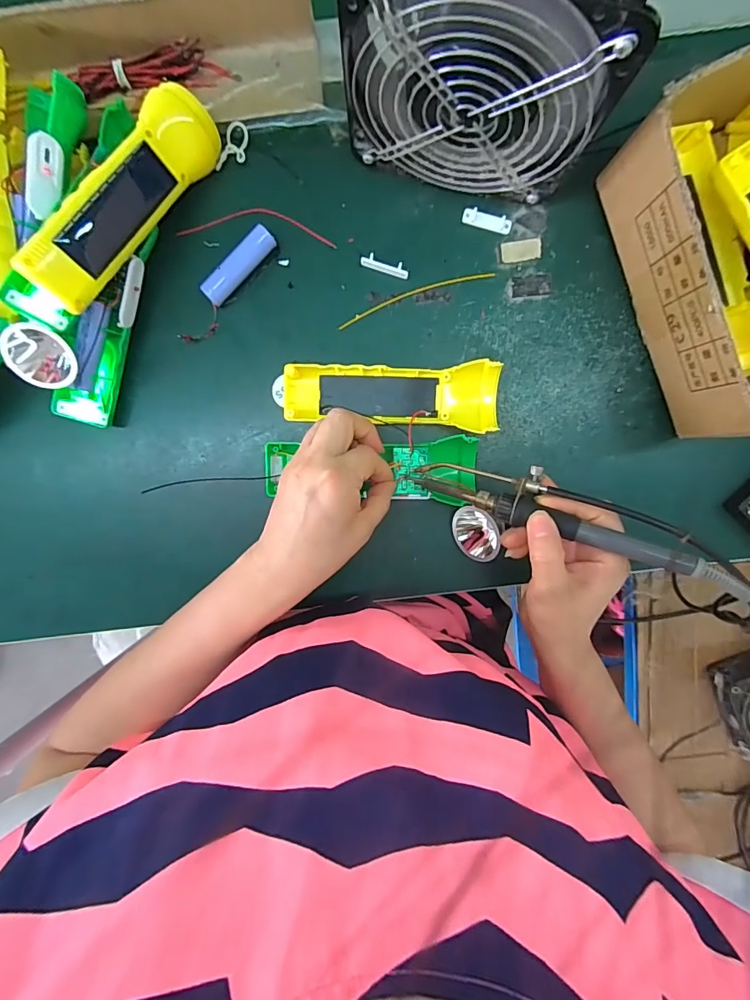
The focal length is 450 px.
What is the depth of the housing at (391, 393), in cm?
34.6
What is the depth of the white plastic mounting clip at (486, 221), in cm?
33.7
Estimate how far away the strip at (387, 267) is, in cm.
34.2
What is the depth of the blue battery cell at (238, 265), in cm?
33.9
